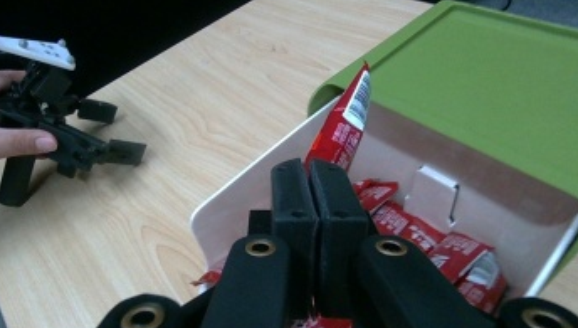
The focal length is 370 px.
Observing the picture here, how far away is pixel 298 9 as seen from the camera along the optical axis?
0.56 meters

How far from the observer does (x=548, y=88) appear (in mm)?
196

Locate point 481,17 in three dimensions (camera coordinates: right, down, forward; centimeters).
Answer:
(12.8, -9.7, 25.2)

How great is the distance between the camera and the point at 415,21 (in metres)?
0.25

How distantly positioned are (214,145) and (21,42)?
0.19m

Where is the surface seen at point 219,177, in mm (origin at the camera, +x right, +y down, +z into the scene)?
(-68, 13, 351)

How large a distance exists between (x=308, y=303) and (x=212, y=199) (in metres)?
0.12

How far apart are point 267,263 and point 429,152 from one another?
6.94 inches

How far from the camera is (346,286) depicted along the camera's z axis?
0.08 metres

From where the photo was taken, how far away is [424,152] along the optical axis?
222 mm

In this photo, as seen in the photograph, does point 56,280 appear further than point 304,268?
Yes

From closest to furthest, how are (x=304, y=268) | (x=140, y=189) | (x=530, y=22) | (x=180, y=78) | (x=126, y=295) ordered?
(x=304, y=268) < (x=530, y=22) < (x=126, y=295) < (x=140, y=189) < (x=180, y=78)

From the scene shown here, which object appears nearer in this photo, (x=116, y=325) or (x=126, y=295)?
(x=116, y=325)

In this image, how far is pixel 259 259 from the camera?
6.8cm

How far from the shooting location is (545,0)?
1618 mm

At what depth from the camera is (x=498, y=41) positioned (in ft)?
0.76

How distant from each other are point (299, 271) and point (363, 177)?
206 mm

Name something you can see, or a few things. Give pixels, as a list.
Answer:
- red foil snack packet (340, 125)
